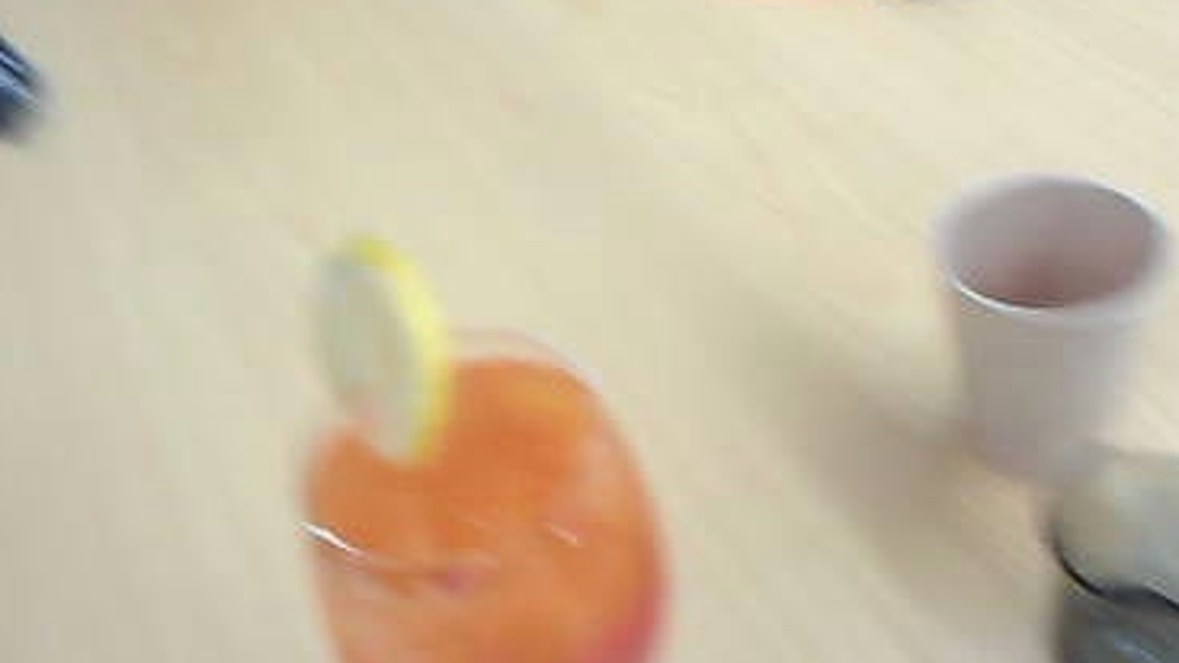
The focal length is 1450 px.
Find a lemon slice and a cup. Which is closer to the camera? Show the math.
Lemon slice: pixel (386, 344), depth ≈ 31.0 cm
Cup: pixel (1055, 261), depth ≈ 51.7 cm
Comparison: 31.0 < 51.7
Closer: lemon slice
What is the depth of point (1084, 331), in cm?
46.0
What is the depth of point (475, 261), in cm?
66.1
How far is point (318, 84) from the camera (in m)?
0.794
